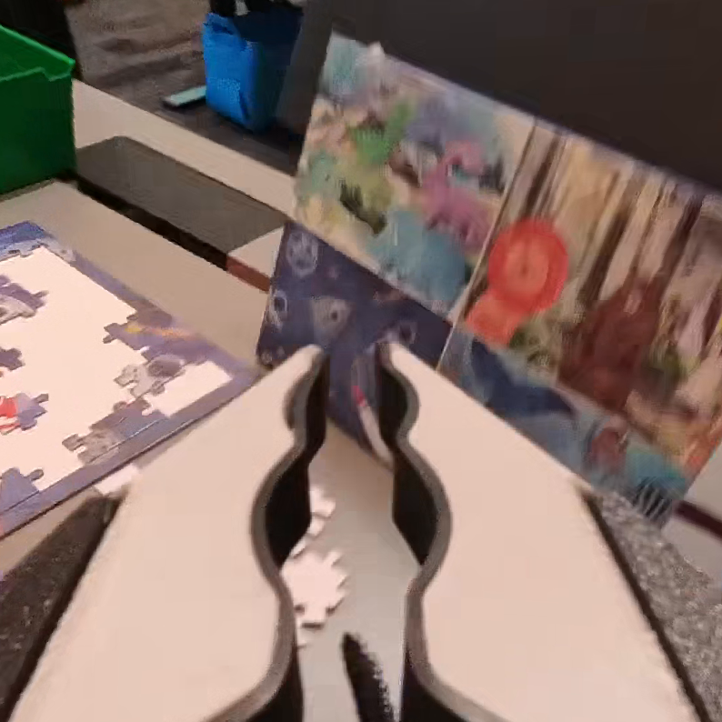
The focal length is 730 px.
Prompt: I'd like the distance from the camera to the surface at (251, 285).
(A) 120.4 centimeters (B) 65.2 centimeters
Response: B

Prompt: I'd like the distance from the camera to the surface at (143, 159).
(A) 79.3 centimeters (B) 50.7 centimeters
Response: A

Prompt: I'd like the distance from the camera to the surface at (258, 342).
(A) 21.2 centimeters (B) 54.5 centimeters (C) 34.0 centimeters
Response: B

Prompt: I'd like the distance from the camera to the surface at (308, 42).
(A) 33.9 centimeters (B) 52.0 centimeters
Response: B

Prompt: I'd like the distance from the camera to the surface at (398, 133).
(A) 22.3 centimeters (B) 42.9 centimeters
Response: B

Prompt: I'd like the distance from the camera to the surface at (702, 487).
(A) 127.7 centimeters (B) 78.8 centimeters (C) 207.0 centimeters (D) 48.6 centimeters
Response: D

